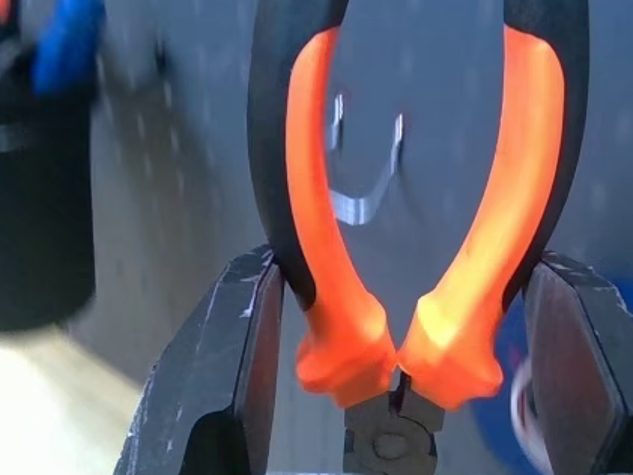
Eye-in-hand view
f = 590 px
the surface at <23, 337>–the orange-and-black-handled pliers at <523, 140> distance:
24 cm.
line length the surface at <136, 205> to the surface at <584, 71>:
30 cm.
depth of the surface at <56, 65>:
24 cm.
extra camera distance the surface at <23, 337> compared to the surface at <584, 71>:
17 cm.
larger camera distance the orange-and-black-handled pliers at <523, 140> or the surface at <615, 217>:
The surface at <615, 217>.
